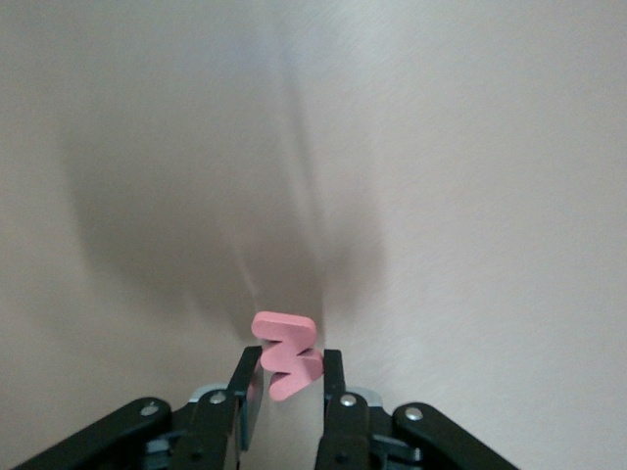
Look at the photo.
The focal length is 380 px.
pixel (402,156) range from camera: 17 cm
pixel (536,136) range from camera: 17 cm
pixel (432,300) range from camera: 18 cm
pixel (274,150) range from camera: 17 cm
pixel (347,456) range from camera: 9 cm
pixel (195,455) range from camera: 9 cm
